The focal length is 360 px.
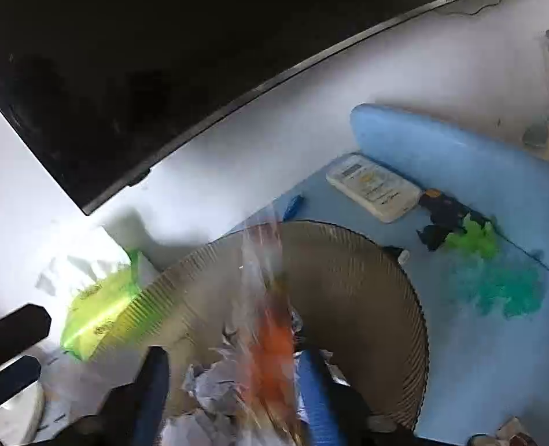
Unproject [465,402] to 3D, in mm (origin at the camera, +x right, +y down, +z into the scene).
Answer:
(129, 110, 189)

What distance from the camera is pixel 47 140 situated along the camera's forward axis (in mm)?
265

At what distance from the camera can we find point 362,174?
40.4 centimetres

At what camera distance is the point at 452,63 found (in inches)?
18.92

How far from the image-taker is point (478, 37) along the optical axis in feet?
1.554

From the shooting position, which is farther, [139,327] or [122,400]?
[139,327]

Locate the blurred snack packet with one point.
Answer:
[269,409]

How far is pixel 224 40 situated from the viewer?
0.284 metres

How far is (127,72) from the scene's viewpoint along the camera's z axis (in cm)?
26.7

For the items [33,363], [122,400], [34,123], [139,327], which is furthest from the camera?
[139,327]

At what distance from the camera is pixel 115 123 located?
28.1 cm

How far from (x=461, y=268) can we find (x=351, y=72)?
0.956ft

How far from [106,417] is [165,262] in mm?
411

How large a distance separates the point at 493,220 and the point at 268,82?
233 millimetres

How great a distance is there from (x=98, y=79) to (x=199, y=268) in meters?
0.190

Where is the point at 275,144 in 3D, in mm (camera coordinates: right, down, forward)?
(2, -99, 447)

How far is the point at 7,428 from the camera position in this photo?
1.113 feet

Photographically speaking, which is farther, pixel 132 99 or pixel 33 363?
pixel 132 99
